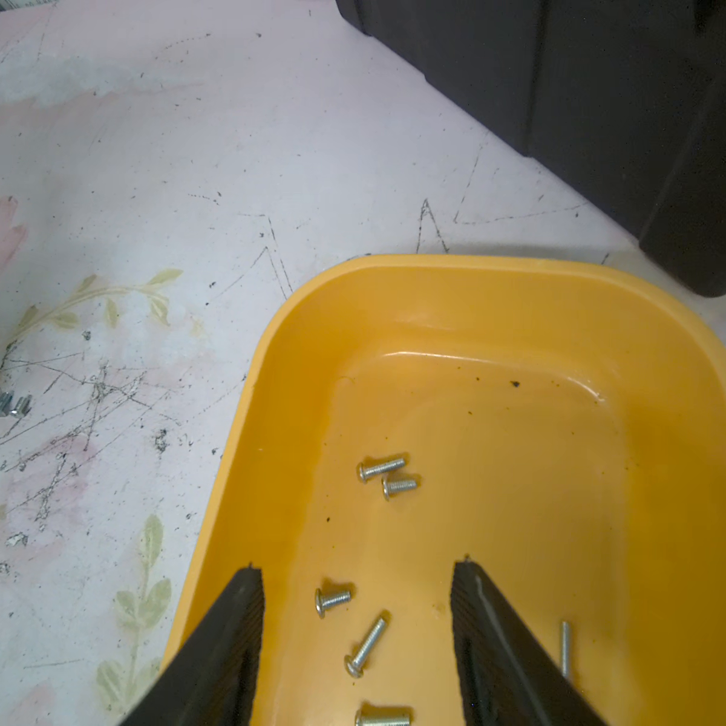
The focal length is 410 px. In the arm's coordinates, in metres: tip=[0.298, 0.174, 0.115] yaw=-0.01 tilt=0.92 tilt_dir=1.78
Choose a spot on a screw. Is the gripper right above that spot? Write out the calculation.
Screw: pixel (356, 661)
Spot straight below the gripper: (413, 572)
Offset right in the picture ~ -0.026 m
Offset up in the picture ~ -0.032 m
Picture right, in the arm's axes = (cos(yaw), sin(yaw)) = (cos(-0.01), sin(-0.01)) = (1.000, -0.010)
Picture up, in the arm's axes = (-sin(yaw), cos(yaw)) = (0.010, 1.000)
Move = offset right * picture right + offset up * picture up = -0.026 * (1.000, -0.010) + (-0.032) * (0.010, 1.000) = (-0.026, -0.032) m
New position = tip + move = (0.298, 0.174) + (-0.026, -0.032) = (0.272, 0.142) m
Length of the move = sqrt((-0.026)**2 + (-0.032)**2) = 0.041 m
Lined up (within 0.02 m)? 0.041 >= 0.02, so no
